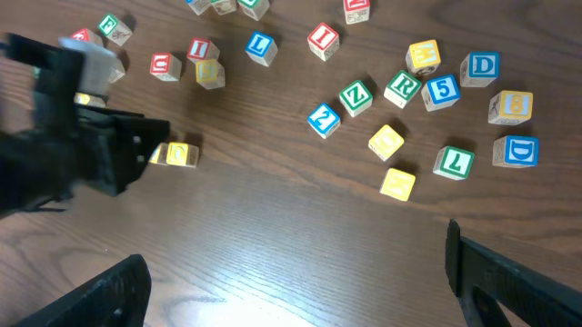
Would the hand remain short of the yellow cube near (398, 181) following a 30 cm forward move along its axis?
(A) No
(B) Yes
A
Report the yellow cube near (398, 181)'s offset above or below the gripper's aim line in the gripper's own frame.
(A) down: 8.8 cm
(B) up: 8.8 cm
A
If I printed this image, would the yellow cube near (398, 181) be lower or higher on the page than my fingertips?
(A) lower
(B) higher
B
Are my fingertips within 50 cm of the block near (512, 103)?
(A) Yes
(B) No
A
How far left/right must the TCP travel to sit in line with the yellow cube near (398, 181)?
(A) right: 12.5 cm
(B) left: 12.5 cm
A
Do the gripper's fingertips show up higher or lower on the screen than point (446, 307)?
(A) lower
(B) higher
B
